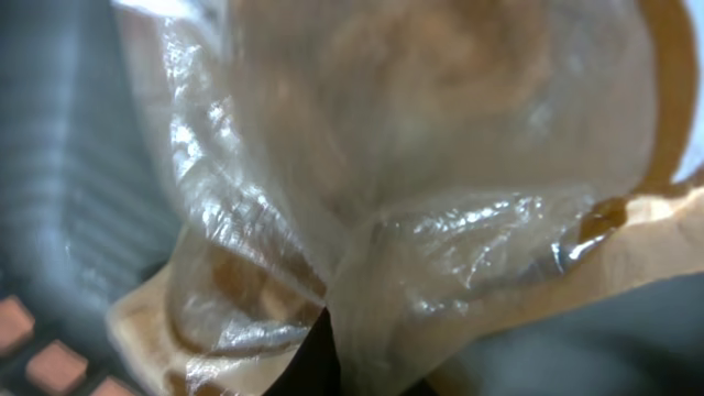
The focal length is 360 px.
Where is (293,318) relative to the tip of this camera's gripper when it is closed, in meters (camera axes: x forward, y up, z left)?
(0.045, -0.013, 0.023)

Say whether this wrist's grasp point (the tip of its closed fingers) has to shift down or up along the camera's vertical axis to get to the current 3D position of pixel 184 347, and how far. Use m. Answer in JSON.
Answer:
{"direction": "down", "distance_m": 0.029}

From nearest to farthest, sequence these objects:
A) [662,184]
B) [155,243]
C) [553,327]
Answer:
1. [662,184]
2. [553,327]
3. [155,243]

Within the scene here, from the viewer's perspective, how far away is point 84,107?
12.6 centimetres

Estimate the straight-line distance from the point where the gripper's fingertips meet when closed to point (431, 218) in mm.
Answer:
46

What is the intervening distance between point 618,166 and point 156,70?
0.146 meters

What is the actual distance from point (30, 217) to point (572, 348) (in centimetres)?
21.5

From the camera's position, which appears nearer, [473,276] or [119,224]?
[473,276]

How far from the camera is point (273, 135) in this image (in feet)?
0.405

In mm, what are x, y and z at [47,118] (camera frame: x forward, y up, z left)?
(128, 29, 111)

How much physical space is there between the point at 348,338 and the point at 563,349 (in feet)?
0.299

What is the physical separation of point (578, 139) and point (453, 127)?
0.036 metres

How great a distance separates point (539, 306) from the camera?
11.6cm

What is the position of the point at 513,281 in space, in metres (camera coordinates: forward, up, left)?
(0.115, -0.026, -0.051)

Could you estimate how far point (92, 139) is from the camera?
0.433ft

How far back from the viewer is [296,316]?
0.140 m

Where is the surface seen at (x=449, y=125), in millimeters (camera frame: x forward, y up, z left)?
(113, 23, -30)

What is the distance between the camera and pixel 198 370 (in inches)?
5.95

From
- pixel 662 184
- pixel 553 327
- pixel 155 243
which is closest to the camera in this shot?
pixel 662 184

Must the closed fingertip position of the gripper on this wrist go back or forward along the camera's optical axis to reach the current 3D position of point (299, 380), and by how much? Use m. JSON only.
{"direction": "back", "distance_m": 0.037}

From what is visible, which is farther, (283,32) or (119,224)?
(119,224)

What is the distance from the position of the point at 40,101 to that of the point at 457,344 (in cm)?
16.9

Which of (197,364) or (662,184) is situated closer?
(662,184)

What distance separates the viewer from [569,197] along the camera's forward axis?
10.9 centimetres

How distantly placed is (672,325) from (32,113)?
22.3 centimetres

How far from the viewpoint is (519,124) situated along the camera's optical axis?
0.352 feet

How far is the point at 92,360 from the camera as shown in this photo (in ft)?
0.530
